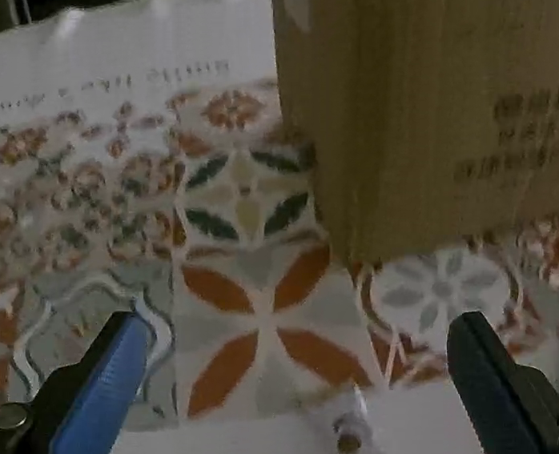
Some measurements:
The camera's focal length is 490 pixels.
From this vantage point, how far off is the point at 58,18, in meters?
0.590m

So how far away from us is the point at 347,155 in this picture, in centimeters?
20.1cm

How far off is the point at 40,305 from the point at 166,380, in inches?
3.6in

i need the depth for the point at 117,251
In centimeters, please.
27.7cm

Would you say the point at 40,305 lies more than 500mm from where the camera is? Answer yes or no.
no

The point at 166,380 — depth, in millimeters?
216mm

